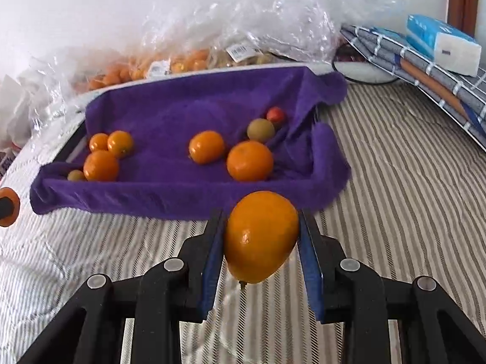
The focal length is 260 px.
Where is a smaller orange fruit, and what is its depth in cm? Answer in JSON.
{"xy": [261, 236], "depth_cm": 10.0}
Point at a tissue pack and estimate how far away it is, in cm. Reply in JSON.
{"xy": [444, 44], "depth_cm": 28.3}
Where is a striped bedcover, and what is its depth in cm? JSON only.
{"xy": [425, 200], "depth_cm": 19.9}
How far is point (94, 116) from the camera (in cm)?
33.2
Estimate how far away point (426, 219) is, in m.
0.185
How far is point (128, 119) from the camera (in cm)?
35.2
